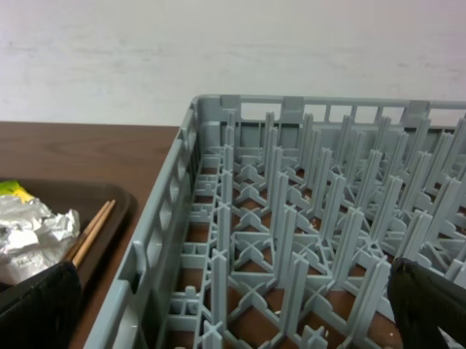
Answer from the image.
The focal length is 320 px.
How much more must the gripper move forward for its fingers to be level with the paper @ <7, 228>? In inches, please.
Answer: 7.1 in
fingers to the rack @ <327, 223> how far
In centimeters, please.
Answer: 24.9 cm
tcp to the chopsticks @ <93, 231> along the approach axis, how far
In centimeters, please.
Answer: 21.5 cm
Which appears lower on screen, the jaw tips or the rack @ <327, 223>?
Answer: the jaw tips
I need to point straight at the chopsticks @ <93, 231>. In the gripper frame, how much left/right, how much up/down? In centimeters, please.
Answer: left by 14.8 cm; down by 13.0 cm
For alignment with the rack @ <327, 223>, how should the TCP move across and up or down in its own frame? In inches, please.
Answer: right by 4.0 in; down by 4.3 in
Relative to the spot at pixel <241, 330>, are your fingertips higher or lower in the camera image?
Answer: higher
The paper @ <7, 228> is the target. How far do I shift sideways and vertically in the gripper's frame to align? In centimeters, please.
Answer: left by 21.4 cm; down by 10.3 cm
